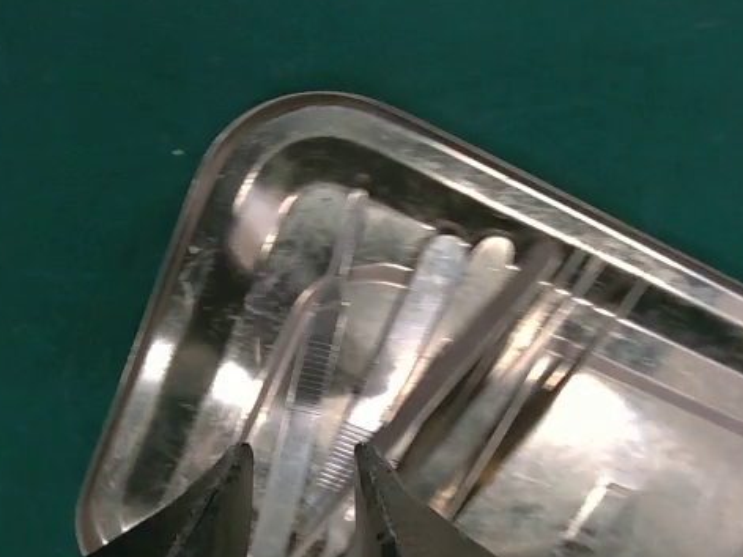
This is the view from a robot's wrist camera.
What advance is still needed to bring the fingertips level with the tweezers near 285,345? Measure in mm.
38
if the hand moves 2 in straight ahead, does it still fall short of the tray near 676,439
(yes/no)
no
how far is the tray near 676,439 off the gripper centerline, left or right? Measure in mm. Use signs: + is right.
114
